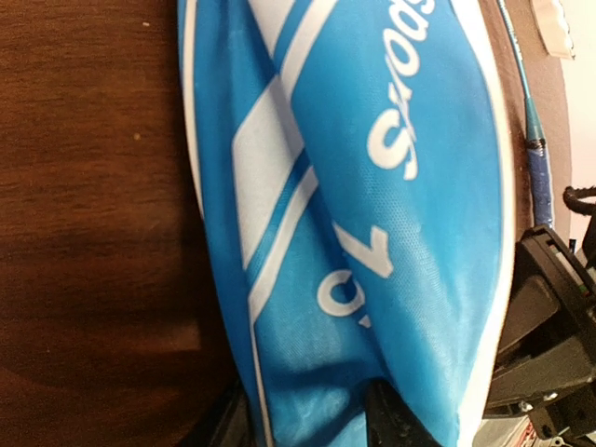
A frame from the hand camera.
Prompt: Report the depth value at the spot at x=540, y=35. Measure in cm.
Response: Maybe 33.4 cm.

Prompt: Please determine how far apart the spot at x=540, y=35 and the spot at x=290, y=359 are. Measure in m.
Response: Roughly 0.574 m.

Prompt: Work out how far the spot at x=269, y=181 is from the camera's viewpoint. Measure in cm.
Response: Somewhere near 7.4 cm.

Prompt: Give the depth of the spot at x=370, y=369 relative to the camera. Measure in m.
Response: The spot at x=370, y=369 sits about 0.085 m away.

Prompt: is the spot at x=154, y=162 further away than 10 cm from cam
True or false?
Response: false

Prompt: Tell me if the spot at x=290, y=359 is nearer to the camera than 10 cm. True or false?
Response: true

